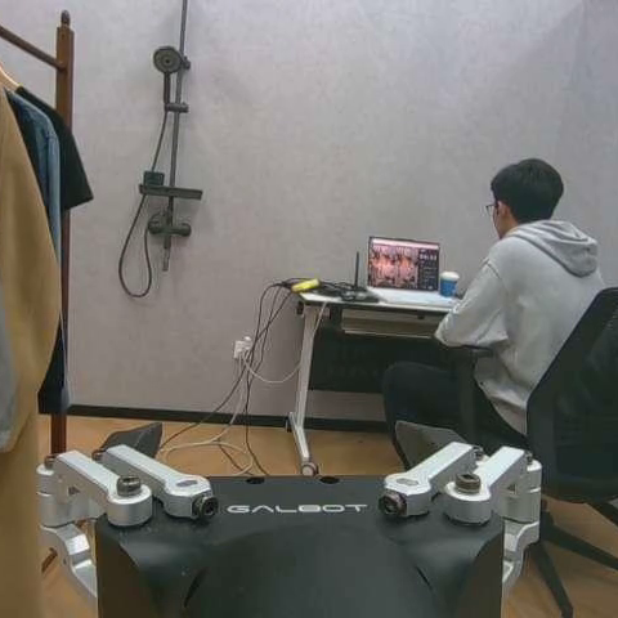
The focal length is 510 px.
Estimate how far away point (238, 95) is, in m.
2.24
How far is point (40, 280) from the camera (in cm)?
89.1
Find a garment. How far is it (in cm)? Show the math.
Position in the image: (519, 309)
Opposite edges: (480, 384), (565, 223)
Apparent span = sqrt((565 - 480)**2 + (384 - 223)**2) = 182 px
Real span ~ 52.4 cm
Distance from the camera = focal length * real span / apparent span = 510 * 52.4 / 182 = 146.8 cm
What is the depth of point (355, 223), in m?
2.39
